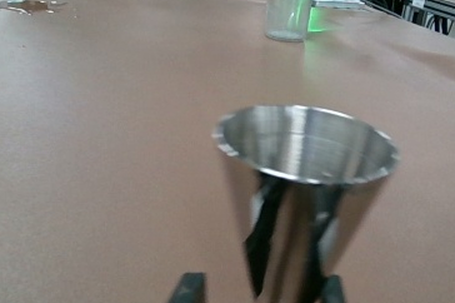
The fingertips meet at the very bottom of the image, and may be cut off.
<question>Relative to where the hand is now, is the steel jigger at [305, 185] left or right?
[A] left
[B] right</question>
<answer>B</answer>
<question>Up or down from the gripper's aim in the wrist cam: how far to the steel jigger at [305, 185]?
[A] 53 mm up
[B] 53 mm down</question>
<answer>A</answer>
